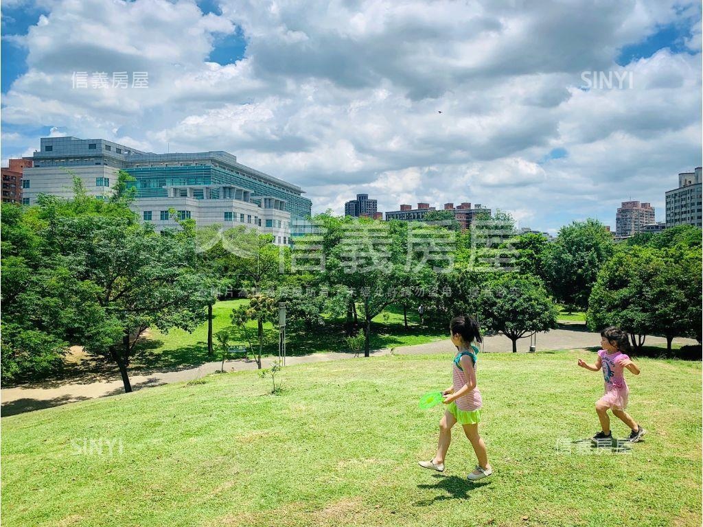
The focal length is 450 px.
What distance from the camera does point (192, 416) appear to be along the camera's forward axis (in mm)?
8477

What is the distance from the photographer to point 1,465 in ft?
23.2

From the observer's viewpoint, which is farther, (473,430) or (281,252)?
(281,252)

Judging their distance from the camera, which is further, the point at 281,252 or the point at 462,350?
the point at 281,252

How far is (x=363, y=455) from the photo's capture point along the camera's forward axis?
6.14 metres

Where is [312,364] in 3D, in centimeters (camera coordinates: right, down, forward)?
(-146, 380, 1695)

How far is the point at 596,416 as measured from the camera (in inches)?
294

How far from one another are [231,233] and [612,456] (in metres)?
27.7

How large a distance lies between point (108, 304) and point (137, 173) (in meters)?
53.7

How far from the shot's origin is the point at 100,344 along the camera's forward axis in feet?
51.5

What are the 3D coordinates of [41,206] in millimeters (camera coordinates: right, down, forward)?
(-18966, -3507, 27469)

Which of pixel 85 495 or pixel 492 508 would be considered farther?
pixel 85 495

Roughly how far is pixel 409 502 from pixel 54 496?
4.45 metres

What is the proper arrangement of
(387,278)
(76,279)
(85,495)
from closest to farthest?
(85,495) < (76,279) < (387,278)

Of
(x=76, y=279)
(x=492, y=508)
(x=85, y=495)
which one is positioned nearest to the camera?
(x=492, y=508)

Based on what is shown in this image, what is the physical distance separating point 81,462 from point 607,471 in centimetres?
727

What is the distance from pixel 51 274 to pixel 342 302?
14.0 meters

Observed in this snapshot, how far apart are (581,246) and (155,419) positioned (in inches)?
1537

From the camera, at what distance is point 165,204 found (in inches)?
2117

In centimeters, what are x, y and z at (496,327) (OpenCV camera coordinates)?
(741, 329, 2302)

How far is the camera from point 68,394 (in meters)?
18.7

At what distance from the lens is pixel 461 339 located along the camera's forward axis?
5.09m

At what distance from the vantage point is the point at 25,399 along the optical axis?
713 inches
